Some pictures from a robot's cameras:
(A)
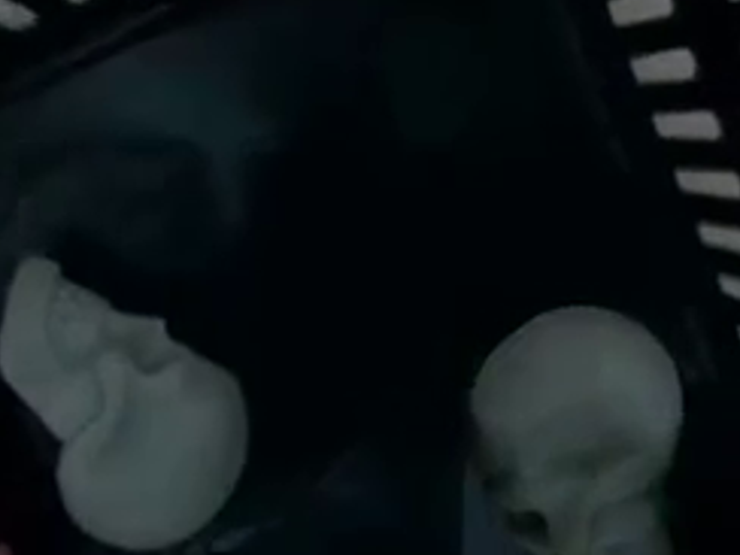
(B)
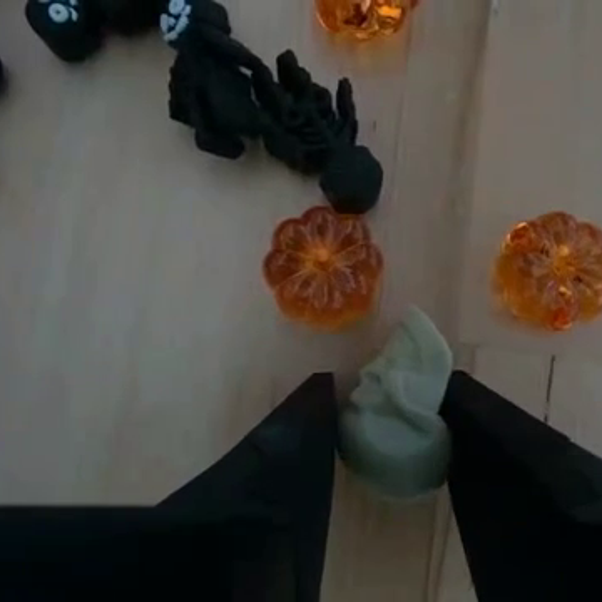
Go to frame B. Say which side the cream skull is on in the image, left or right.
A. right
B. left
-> A.
